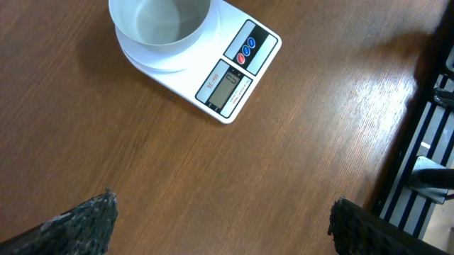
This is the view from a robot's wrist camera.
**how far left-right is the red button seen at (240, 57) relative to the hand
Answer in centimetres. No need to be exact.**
Looks like 2cm to the right.

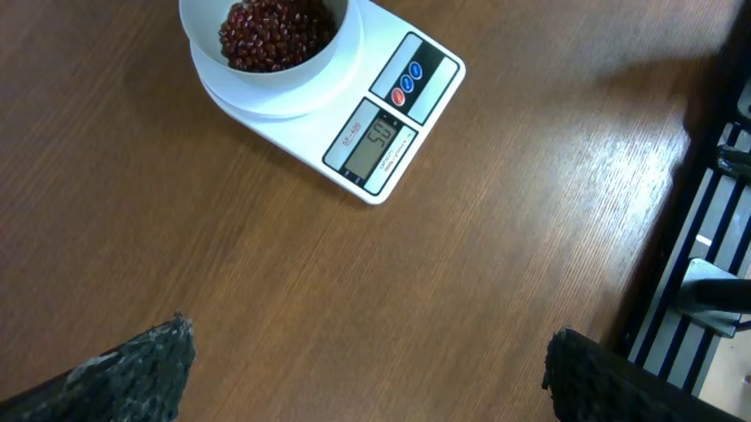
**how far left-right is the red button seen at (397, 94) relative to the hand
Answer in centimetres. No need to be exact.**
Looks like 2cm to the right.

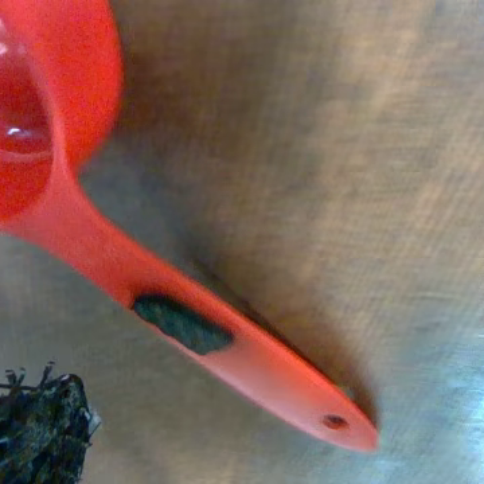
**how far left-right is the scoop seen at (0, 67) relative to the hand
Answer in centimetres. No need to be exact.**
Looks like 5cm to the left.

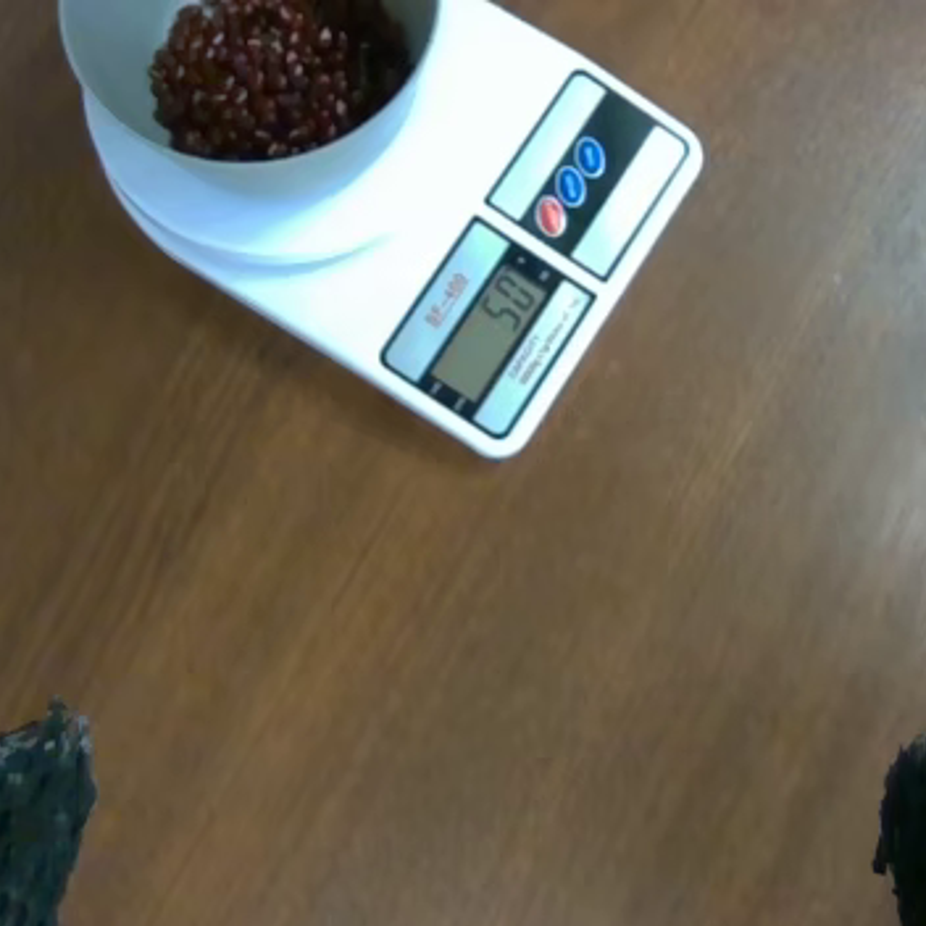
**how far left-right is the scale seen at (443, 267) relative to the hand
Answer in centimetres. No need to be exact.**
Looks like 2cm to the left.

